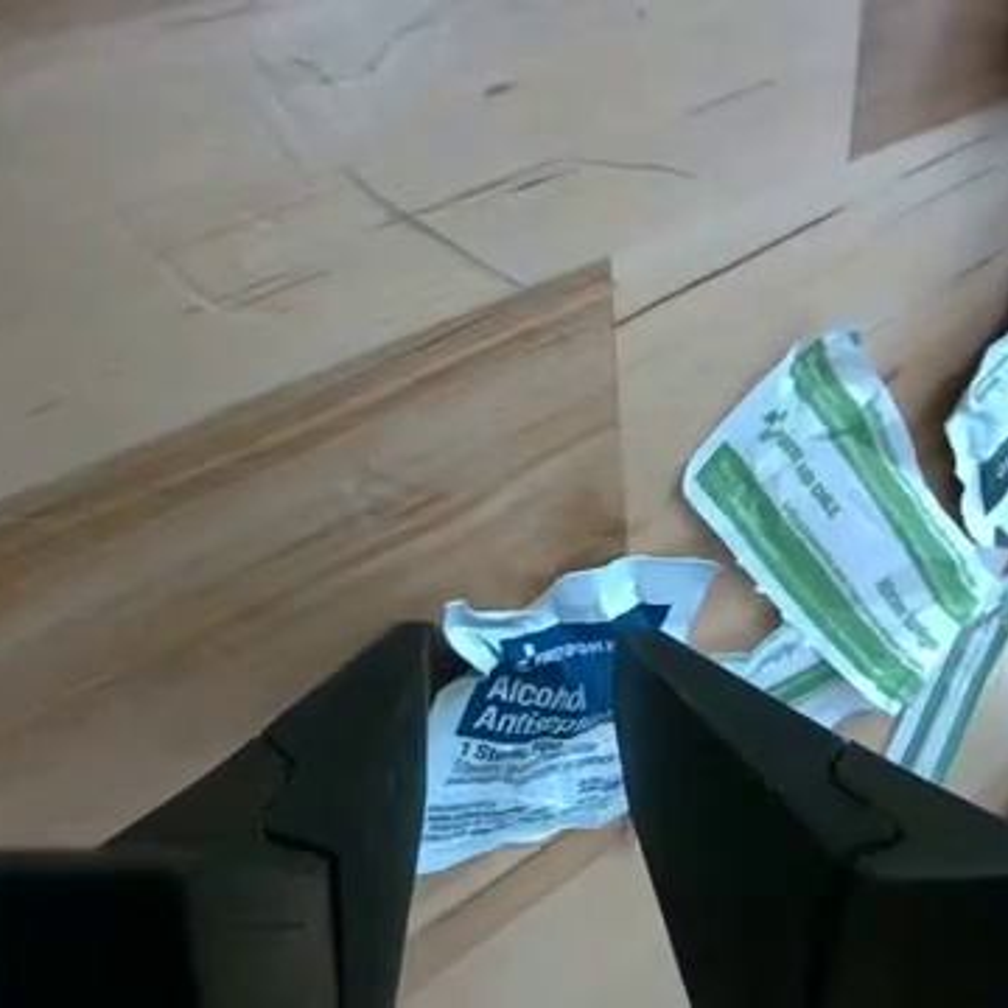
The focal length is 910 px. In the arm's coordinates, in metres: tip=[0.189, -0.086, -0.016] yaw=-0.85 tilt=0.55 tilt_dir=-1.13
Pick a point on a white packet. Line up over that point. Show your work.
White packet: pixel (525, 757)
Going straight down, the gripper lands at: (516, 667)
Offset right in the image ~ 0.003 m
Offset up in the image ~ -0.017 m
Image right, in the arm's axes = (cos(yaw), sin(yaw)) = (cos(-0.85), sin(-0.85)) = (0.660, -0.751)
Image up, in the arm's axes = (-sin(yaw), cos(yaw)) = (0.751, 0.660)
Move = offset right * image right + offset up * image up = 0.003 * (0.660, -0.751) + (-0.017) * (0.751, 0.660) = (-0.011, -0.013) m
New position = tip + move = (0.189, -0.086) + (-0.011, -0.013) = (0.178, -0.099) m
Length of the move = sqrt((-0.011)**2 + (-0.013)**2) = 0.017 m
Lined up already (within 0.02 m)? 0.017 < 0.02, so yes
